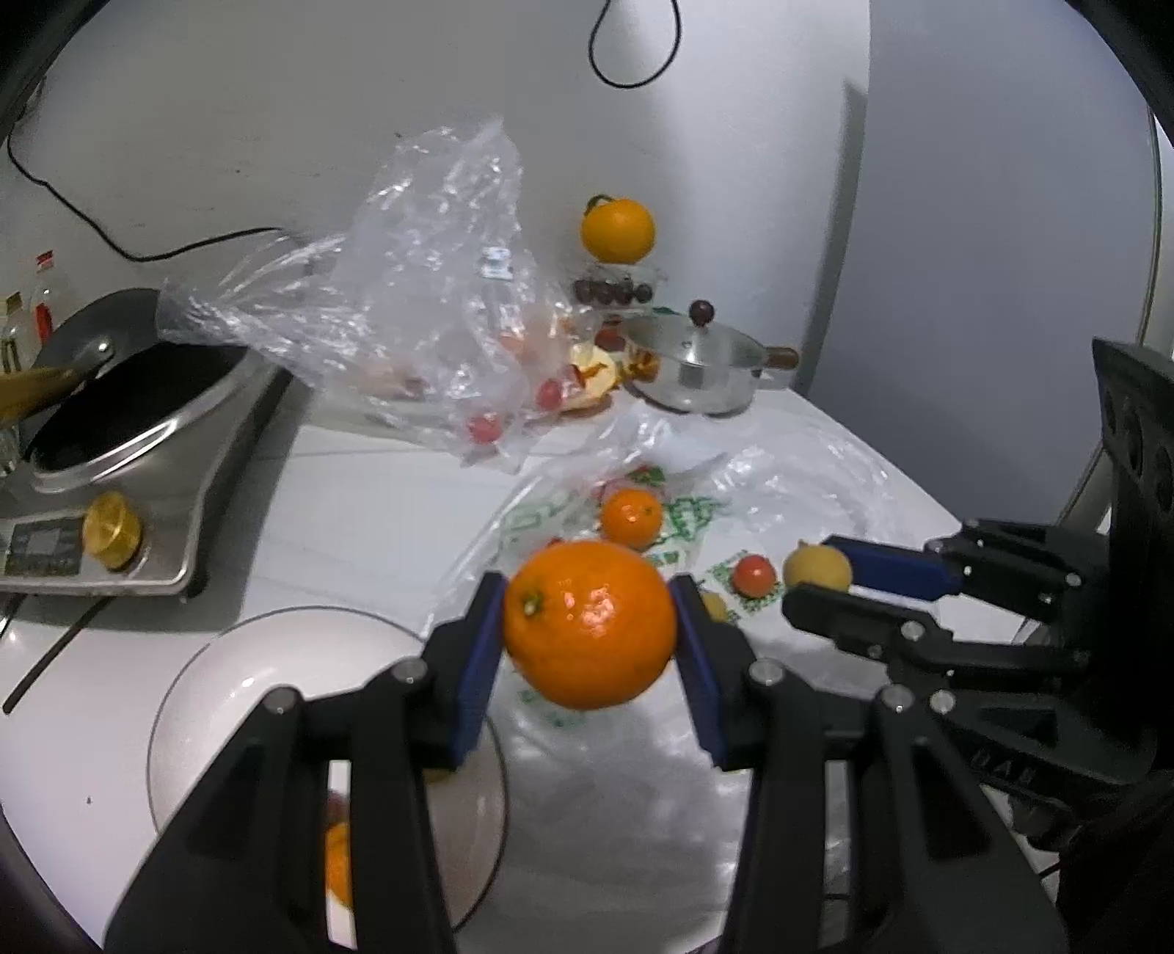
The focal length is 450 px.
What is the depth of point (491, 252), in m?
0.344
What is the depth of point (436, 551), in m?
0.278
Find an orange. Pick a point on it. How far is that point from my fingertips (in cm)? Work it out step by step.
Where the fingertips would meet: at (583, 591), depth ≈ 13.1 cm
Orange: at (589, 624), depth ≈ 9.5 cm
Ahead = object depth - fingertip depth = 9.5 - 13.1 = -3.6 cm
Right of the fingertips ≈ 0.1 cm
Down from the fingertips ≈ -0.2 cm
Distance = √(ahead² + right² + down²) = √((-3.6)² + 0.1² + (-0.2)²) = 3.6 cm
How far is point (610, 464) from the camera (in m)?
0.274
